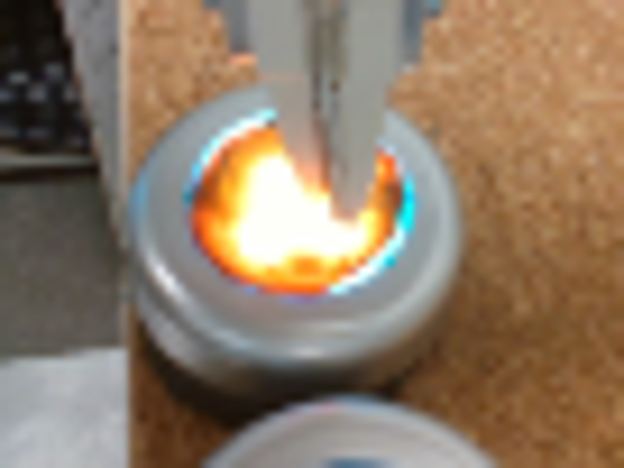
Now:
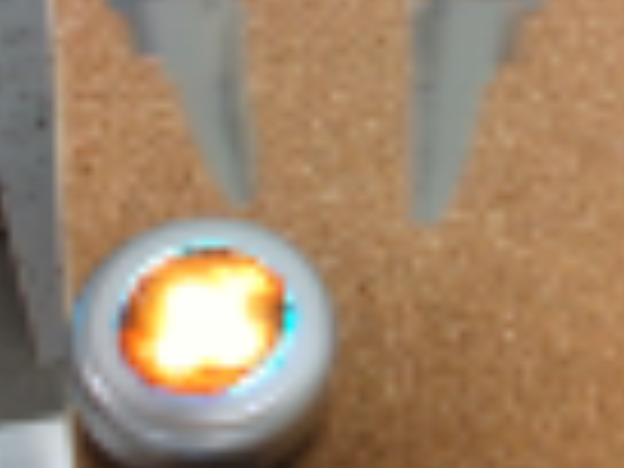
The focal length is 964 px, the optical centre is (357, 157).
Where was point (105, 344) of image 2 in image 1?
[173, 225]
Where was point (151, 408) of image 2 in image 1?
[229, 306]
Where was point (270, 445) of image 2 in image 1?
[378, 360]
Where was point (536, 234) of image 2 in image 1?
out of view
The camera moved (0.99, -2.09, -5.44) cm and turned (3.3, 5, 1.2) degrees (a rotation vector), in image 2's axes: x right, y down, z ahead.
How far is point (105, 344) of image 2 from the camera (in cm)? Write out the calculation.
Same point in image 1: (173, 225)
Lens distortion: small
With the camera's turn undone = (173, 225) rotated by (-3.3, -5, -1.2) degrees = (85, 288)
Parallax in y = 288 - 344 = -56 px
Pixels from centre = 288 - 157 = 131 px
Depth = (focal length * move down - pixels from centre * move ahead) / parallax = (964 * (-2.09) - 131 * (-5.44)) / (-56) = (-2014.76 - (-712.64)) / (-56) = -1302.12 / (-56) = 23.3 cm
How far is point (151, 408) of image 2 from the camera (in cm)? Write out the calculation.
Same point in image 1: (229, 306)
Lens distortion: small
With the camera's turn undone = (229, 306) rotated by (-3.3, -5, -1.2) degrees = (144, 370)
Parallax in y = 370 - 408 = -38 px
Pixels from centre = 370 - 157 = 213 px
Depth = (focal length * move down - pixels from centre * move ahead) / parallax = (964 * (-2.09) - 213 * (-5.44)) / (-38) = (-2014.76 - (-1158.72)) / (-38) = -856.04 / (-38) = 22.5 cm
